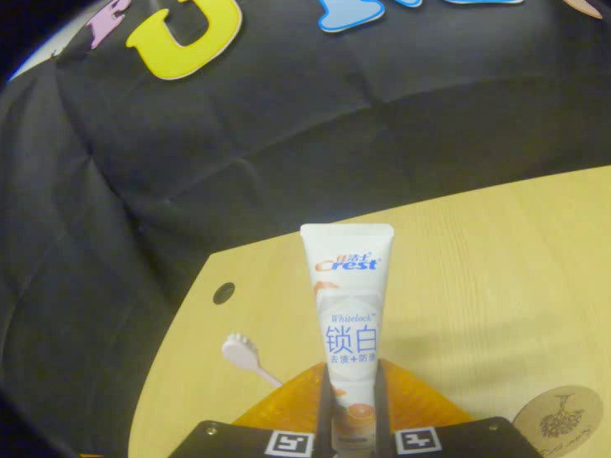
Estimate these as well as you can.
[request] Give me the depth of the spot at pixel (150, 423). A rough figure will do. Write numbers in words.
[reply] Two hundred ninety millimetres.
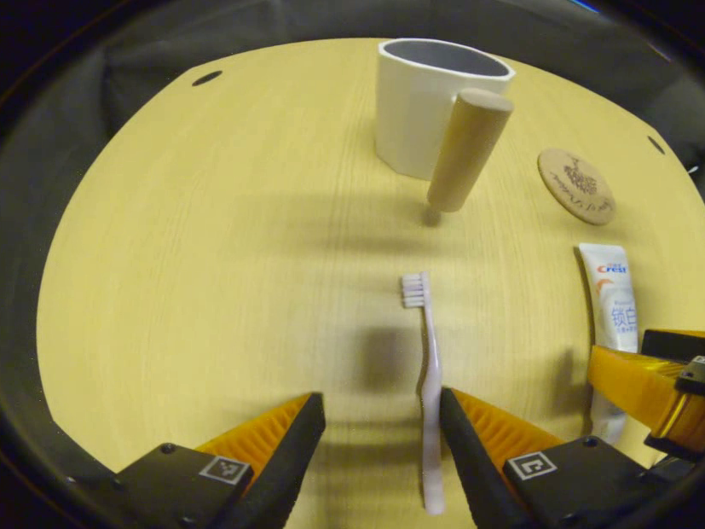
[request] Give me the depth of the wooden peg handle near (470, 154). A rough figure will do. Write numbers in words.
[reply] Ninety-six millimetres.
